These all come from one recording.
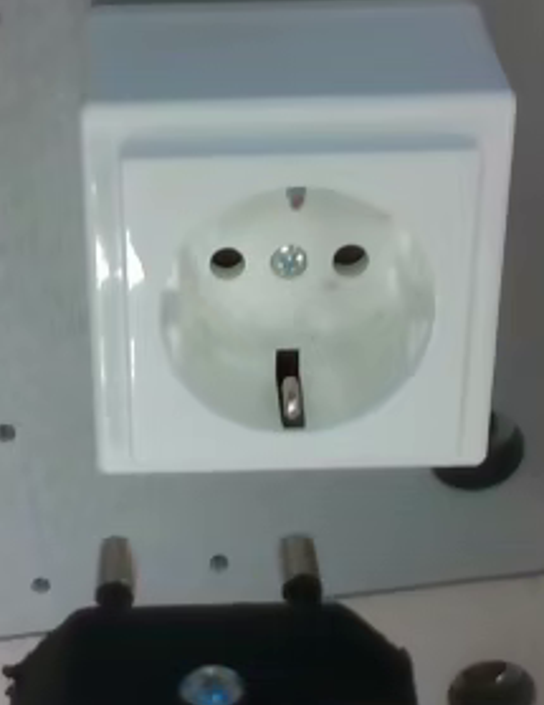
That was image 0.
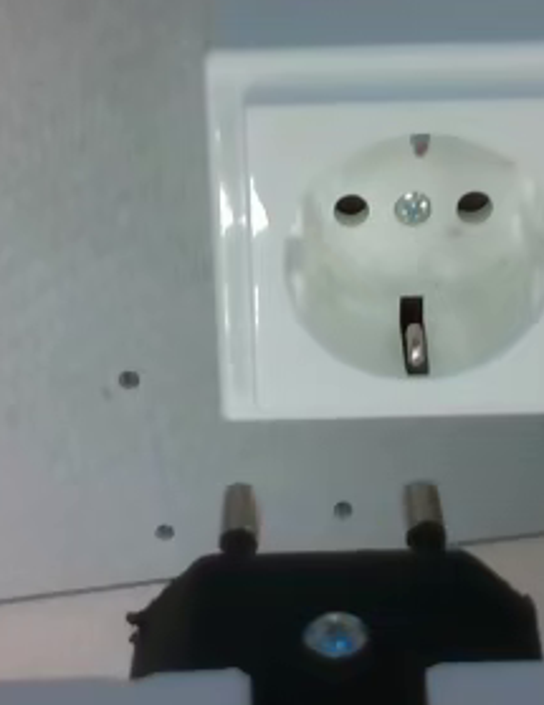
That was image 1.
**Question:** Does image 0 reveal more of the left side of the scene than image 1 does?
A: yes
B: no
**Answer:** B

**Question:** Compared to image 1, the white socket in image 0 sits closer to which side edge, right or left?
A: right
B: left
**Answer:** B

